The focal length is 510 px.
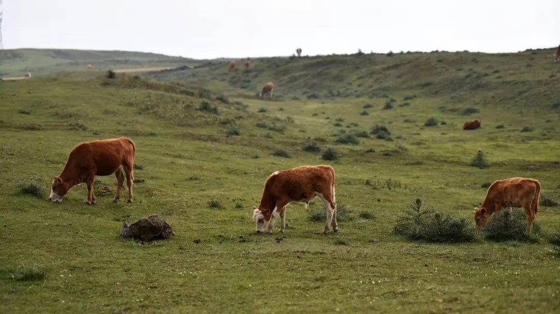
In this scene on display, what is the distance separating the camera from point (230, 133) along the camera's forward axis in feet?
118

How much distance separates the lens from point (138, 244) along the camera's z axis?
13438mm

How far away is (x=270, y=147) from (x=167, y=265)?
2154 cm

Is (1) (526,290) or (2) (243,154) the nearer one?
(1) (526,290)

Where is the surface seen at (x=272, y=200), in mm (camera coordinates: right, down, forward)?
(-222, 1293, 15094)

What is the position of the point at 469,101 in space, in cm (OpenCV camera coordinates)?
(2098, -619, 5678)

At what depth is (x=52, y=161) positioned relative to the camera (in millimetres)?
22750

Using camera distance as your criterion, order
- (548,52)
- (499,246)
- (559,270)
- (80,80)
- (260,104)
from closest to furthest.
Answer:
(559,270) < (499,246) < (80,80) < (260,104) < (548,52)

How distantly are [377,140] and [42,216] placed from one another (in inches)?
1106

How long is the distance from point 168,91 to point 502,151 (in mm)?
29668

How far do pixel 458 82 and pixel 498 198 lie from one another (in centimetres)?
5250

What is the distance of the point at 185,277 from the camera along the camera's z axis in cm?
1117

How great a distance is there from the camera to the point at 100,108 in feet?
126

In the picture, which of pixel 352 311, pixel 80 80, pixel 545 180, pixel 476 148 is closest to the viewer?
pixel 352 311

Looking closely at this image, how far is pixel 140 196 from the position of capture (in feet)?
62.5

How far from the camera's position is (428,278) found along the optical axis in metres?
10.6

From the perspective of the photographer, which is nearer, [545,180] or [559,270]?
[559,270]

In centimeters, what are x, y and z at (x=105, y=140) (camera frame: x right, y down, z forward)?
(-621, -58, 1820)

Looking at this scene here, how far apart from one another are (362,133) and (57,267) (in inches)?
1238

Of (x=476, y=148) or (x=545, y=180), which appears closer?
(x=545, y=180)

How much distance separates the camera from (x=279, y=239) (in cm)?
1420

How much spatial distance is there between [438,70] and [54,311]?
70400 millimetres

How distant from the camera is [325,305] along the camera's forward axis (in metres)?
9.24
